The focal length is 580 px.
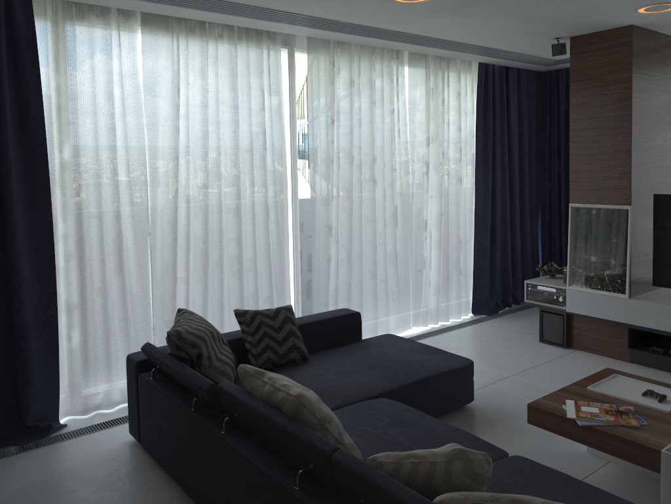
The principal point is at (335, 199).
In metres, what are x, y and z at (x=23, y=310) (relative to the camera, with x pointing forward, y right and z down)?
(3.34, -1.80, 0.63)

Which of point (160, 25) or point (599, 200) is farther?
point (599, 200)

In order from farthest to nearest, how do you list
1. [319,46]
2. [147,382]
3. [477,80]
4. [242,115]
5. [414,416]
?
[477,80]
[319,46]
[242,115]
[147,382]
[414,416]

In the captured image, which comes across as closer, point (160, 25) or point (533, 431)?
point (533, 431)

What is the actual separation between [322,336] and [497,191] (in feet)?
9.50

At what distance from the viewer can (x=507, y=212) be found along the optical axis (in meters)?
6.11

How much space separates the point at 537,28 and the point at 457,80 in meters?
1.28

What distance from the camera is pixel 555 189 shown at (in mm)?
6407

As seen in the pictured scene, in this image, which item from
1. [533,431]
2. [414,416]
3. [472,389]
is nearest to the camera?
[414,416]

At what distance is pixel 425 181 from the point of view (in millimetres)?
5351

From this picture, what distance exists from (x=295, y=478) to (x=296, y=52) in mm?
3451

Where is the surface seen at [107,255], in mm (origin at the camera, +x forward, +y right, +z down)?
(3733, -1468, 356)

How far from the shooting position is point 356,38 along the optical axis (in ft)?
15.0

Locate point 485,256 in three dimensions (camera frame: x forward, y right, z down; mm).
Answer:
(5939, 1543, 580)

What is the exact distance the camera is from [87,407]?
12.0 feet

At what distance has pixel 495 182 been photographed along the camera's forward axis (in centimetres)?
602

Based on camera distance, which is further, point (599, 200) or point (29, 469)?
point (599, 200)

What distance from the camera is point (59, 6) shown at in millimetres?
3487

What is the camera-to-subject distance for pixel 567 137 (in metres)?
6.28

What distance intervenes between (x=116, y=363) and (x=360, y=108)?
2.70 meters

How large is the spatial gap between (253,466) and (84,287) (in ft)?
6.36

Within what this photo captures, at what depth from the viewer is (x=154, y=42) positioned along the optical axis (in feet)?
12.6

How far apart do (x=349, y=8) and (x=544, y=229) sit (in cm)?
396
